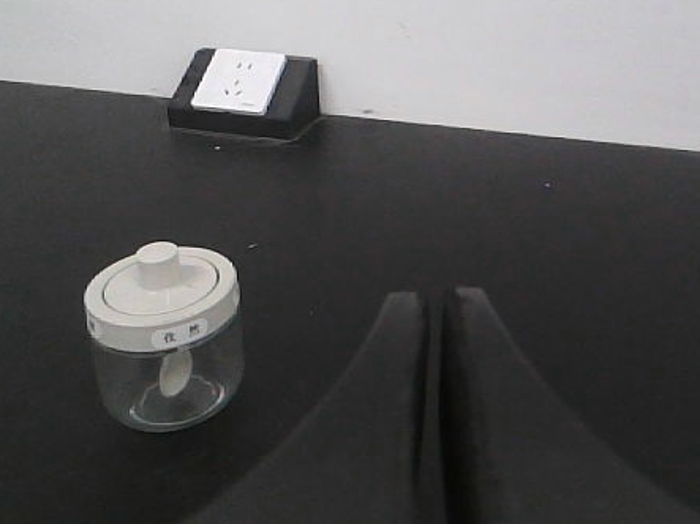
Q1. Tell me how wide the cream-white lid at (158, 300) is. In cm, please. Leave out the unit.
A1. 8.1

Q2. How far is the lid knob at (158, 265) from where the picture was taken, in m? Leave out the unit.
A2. 0.422

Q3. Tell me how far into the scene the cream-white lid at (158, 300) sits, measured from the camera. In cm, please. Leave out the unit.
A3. 42.0

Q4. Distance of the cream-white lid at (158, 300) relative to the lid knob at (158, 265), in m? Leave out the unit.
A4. 0.018

